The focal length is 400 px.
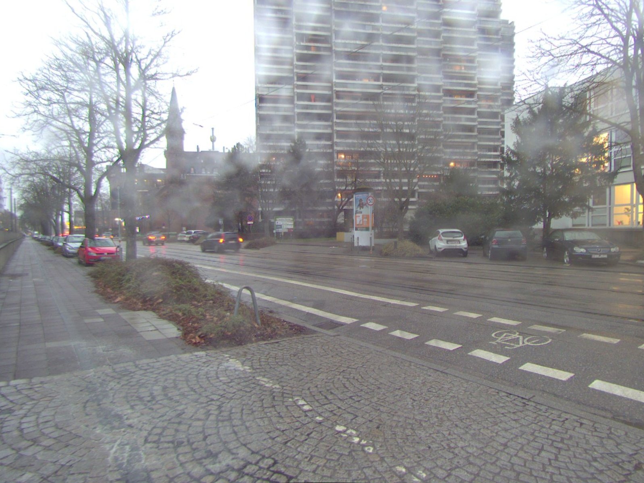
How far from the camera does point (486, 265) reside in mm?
15074

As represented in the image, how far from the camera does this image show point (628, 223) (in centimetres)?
2605

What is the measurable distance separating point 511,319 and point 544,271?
7435 millimetres

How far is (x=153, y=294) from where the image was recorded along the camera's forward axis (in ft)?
27.6

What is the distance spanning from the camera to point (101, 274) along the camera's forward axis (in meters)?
12.4

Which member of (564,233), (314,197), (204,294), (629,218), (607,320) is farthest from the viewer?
(314,197)

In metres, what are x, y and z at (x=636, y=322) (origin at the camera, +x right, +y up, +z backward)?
(4.86, -1.20, -6.08)

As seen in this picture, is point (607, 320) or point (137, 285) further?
point (137, 285)

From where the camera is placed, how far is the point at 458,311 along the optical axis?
23.7ft

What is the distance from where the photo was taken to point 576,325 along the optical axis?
20.4 feet

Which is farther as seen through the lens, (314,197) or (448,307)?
(314,197)

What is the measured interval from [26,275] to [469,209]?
2632 cm

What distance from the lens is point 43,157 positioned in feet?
74.7

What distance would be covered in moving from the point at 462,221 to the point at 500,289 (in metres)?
19.0

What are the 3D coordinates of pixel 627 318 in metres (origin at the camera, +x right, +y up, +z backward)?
(4.90, -1.19, -6.30)

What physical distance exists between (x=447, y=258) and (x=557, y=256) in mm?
4850

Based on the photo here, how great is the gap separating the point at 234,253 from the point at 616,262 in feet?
61.5

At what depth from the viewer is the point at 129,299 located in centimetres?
845

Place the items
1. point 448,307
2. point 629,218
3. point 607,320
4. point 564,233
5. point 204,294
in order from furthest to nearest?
point 629,218, point 564,233, point 204,294, point 448,307, point 607,320

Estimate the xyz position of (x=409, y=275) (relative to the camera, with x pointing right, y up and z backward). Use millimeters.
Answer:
(2683, -1014, -12089)

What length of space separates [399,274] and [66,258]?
1953 cm

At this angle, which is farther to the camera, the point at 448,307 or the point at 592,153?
the point at 592,153

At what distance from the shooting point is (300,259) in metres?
18.8
